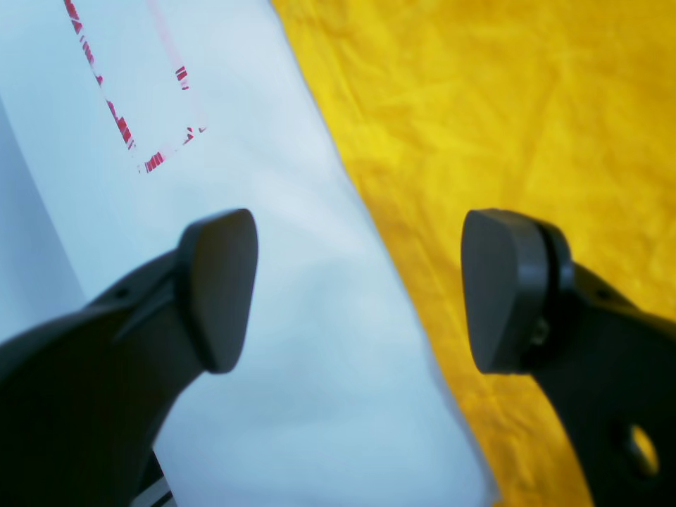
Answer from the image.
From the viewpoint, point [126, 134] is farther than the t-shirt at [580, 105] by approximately 16 cm.
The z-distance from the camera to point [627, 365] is 6 cm.
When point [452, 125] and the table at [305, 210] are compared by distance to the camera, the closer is point [452, 125].
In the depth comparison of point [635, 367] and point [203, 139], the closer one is point [635, 367].
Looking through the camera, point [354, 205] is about 21 cm away.
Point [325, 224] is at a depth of 23 cm.
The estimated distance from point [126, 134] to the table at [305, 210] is 17 cm.
